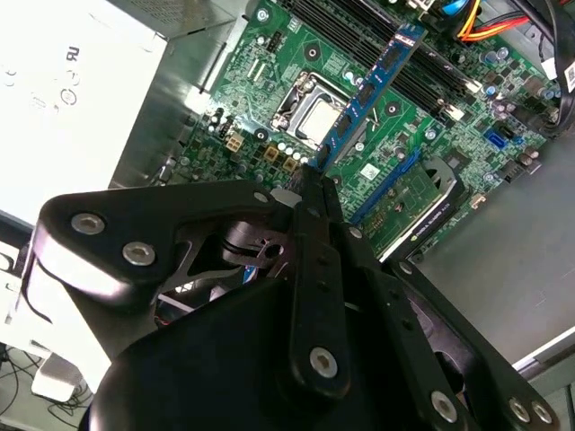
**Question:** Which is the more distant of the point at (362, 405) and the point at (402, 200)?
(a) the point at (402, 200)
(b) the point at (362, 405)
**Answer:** a

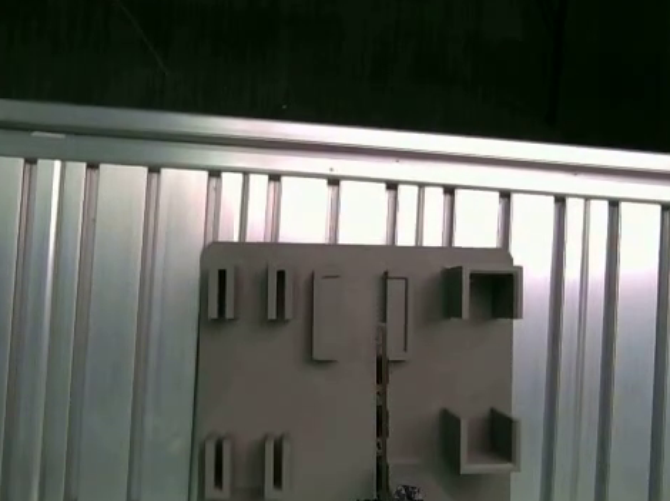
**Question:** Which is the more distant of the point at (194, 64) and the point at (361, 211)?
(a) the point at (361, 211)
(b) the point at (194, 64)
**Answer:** b

